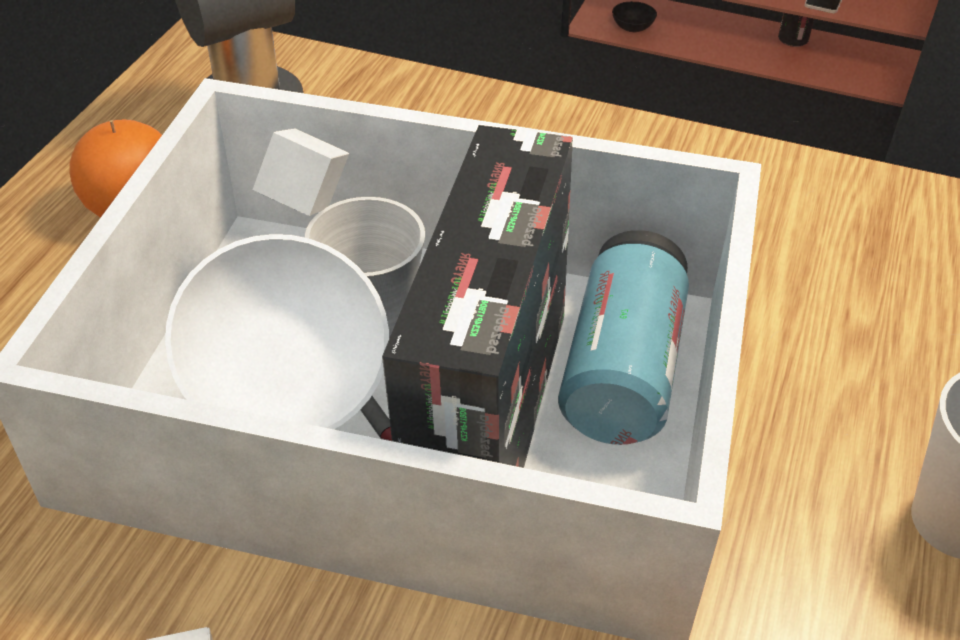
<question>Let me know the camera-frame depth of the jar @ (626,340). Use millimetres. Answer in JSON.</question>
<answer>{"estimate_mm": 700}</answer>
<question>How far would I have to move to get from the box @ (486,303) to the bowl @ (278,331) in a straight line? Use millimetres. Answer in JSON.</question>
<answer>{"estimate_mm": 175}</answer>
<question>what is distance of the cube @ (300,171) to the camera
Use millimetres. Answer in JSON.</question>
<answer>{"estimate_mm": 740}</answer>
